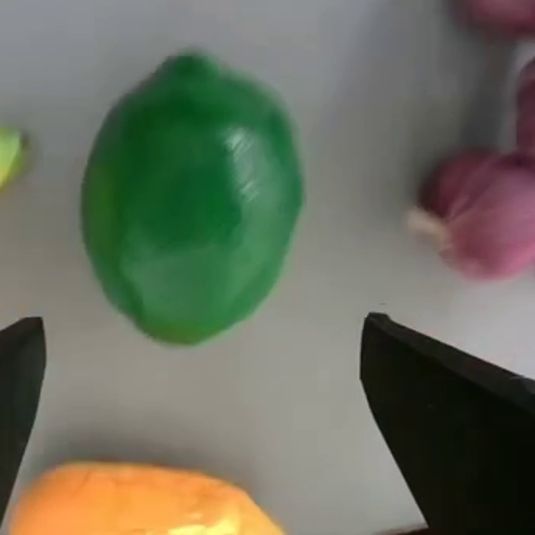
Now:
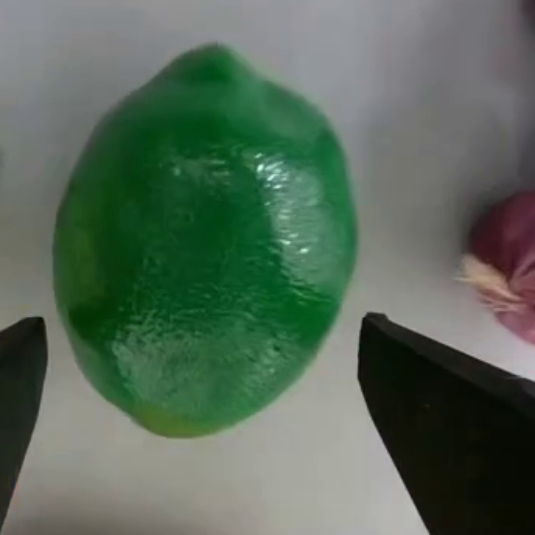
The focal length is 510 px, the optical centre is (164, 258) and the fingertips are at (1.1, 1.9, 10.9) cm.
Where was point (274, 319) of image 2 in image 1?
[245, 247]
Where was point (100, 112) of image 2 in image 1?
[109, 103]
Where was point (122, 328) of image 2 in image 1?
[135, 259]
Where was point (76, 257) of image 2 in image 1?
[99, 212]
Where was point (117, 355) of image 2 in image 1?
[132, 280]
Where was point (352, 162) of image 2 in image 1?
[302, 134]
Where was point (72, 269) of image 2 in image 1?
[97, 220]
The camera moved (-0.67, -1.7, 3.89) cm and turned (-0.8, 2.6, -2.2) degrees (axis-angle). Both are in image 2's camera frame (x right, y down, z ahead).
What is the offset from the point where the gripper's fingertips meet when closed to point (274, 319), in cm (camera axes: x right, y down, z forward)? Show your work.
Same point in image 1: (245, 247)
Lens distortion: small
With the camera's turn undone = (245, 247) rotated by (0.8, -2.6, 2.2) degrees = (222, 243)
Shift in y = 243 - 319 = -76 px
Pixels from centre = 243 - 258 = -15 px
Depth = (focal length · move down - pixels from centre · move ahead) / shift = (510 · (-1.7) - (-15) · 3.89) / (-76) = (-867 - (-58.35)) / (-76) = -808.65 / (-76) = 10.6 cm
Right of the camera = (x - centre x) · depth / focal length = (274 - 164) · 10.6 / 510 = 2.3 cm
Down from the camera = (y - centre y) · depth / focal length = (319 - 258) · 10.6 / 510 = 1.3 cm
From the fingertips = (right, down, depth) - fingertips = (2.3, 1.3, 10.6) - (1.1, 1.9, 10.9) = (1.2, -0.6, -0.3) cm
Is that point where the fingertips would close? yes
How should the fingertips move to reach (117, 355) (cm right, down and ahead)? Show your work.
Same point in image 1: (132, 280)
Lens distortion: small
With the camera's turn undone = (132, 280) rotated by (0.8, -2.6, 2.2) degrees = (108, 271)
Shift in y = 271 - 355 = -84 px
Pixels from centre = 271 - 258 = 13 px
Depth = (focal length · move down - pixels from centre · move ahead) / shift = (510 · (-1.7) - 13 · 3.89) / (-84) = (-867 - 50.57) / (-84) = -917.57 / (-84) = 10.9 cm
Right of the camera = (x - centre x) · depth / focal length = (117 - 164) · 10.9 / 510 = -1.0 cm
Down from the camera = (y - centre y) · depth / focal length = (355 - 258) · 10.9 / 510 = 2.1 cm
From the fingertips = (right, down, depth) - fingertips = (-1.0, 2.1, 10.9) - (1.1, 1.9, 10.9) = (-2.1, 0.2, 0.0) cm
Is that point where the fingertips would close? maybe
